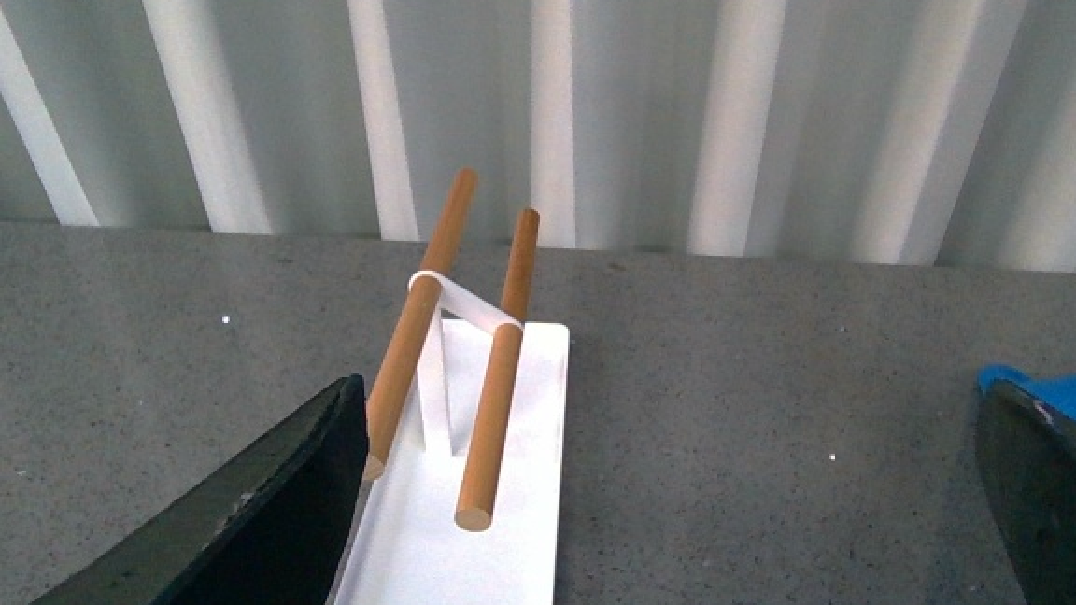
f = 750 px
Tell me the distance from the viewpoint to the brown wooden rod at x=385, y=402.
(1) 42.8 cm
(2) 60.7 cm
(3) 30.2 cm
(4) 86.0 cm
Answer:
(3) 30.2 cm
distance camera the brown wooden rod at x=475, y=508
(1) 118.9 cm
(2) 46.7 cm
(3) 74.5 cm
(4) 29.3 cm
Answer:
(4) 29.3 cm
